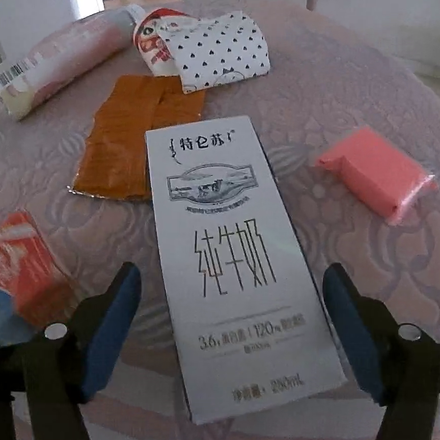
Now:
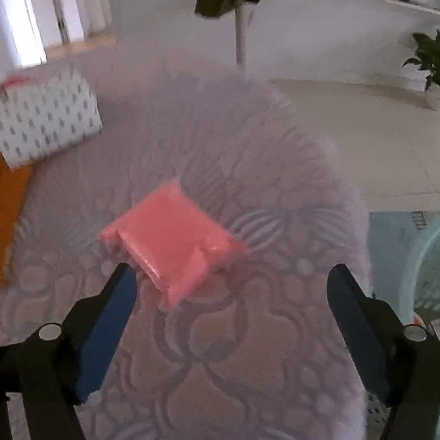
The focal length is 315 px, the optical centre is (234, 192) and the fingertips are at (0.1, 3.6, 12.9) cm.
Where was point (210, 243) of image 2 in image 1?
[417, 176]
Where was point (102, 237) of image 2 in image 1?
[320, 162]
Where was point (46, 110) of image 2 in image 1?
[226, 43]
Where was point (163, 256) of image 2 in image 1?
[386, 182]
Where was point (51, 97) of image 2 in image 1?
[229, 32]
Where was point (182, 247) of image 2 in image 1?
[399, 176]
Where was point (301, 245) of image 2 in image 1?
out of view
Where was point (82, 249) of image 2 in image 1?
[289, 174]
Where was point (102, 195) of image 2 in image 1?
[292, 130]
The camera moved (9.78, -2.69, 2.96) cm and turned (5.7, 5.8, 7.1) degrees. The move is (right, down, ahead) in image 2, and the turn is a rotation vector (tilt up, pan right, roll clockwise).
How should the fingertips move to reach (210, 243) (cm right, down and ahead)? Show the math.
Same point in image 1: (417, 176)
Lens distortion: too large to triangulate
Depth by eye: about 13.7 cm
Right of the camera = (x - centre x) * depth / focal length = (210 - 234) * 13.7 / 315 = -1.0 cm
Down from the camera = (y - centre y) * depth / focal length = (243 - 192) * 13.7 / 315 = 2.2 cm
From the fingertips = (right, down, depth) - fingertips = (-1.0, 2.2, 13.7) - (0.1, 3.6, 12.9) = (-1.1, -1.4, 0.8) cm
Between the fingers? maybe
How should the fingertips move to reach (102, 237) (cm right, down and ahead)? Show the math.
Same point in image 1: (320, 162)
Lens distortion: noticeable, but triangulation still works here
With the camera's turn undone = (320, 162) rotated by (-5.7, -5.8, -7.1) degrees = (284, 186)
Shift in x = 284 - 102 = 182 px
Pixels from centre = 284 - 234 = 50 px
Depth = (focal length * move right - pixels from centre * move ahead) / shift = (315 * 9.78 - 50 * 2.96) / 182 = (3080.7 - 148) / 182 = 2932.7 / 182 = 16.1 cm
Right of the camera: about -7.3 cm
Down from the camera: about 2.5 cm
From the fingertips = (right, down, depth) - fingertips = (-7.3, 2.5, 16.1) - (0.1, 3.6, 12.9) = (-7.4, -1.1, 3.2) cm
Between the fingers? no
